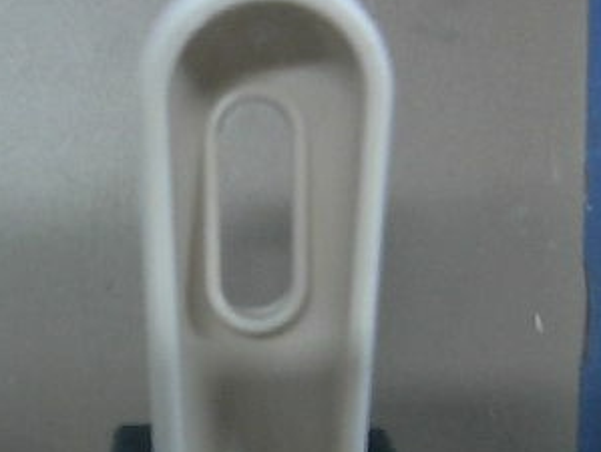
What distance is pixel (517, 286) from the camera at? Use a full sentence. Pixel (517, 286) is at a depth of 10 inches.
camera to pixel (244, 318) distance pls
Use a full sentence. Relative to the camera, pixel (244, 318) sits at a depth of 6 inches.
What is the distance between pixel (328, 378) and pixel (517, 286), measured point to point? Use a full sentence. distance from pixel (328, 378) to pixel (517, 286) is roughly 4 inches
